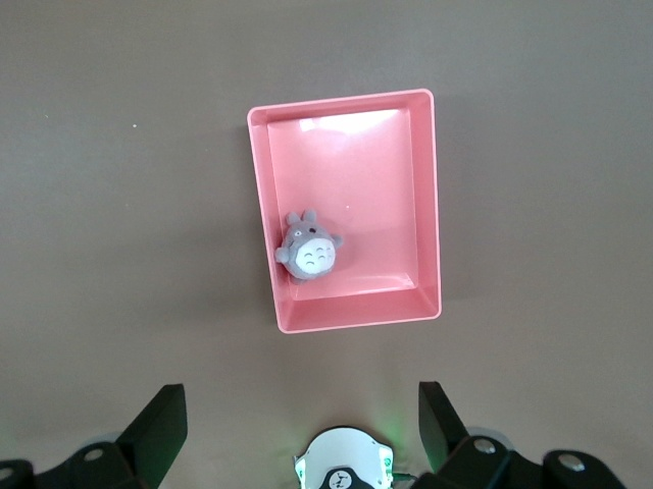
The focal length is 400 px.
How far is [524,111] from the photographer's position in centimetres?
59.9

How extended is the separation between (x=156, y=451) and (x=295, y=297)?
0.552 m

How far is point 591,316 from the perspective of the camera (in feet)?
2.260

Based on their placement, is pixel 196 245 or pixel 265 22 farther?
pixel 196 245

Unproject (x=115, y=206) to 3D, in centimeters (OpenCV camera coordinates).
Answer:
(-34.3, -6.4, 63.3)

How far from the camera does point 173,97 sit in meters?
0.590

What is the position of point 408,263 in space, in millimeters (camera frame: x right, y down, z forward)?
(134, 29, 662)

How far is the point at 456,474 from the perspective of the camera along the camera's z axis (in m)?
0.092

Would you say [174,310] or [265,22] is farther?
[174,310]

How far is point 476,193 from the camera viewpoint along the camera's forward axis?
2.071 feet

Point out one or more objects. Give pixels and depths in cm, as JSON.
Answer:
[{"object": "pale belly", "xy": [308, 248], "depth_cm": 58.0}]

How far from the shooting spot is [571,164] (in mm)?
620

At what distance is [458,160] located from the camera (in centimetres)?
61.8

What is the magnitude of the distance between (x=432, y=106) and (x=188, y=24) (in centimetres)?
36.8

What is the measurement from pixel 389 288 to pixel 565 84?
415 mm

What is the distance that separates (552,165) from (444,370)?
0.394 metres

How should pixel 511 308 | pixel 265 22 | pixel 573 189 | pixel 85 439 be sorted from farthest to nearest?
pixel 85 439
pixel 511 308
pixel 573 189
pixel 265 22

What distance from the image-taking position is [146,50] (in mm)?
573
